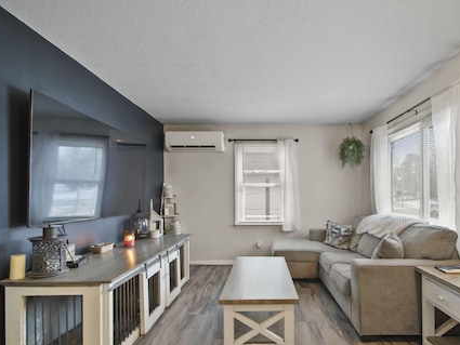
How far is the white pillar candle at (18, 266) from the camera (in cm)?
190.9
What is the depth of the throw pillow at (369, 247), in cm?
370.2
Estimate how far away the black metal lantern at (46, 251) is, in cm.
200.8
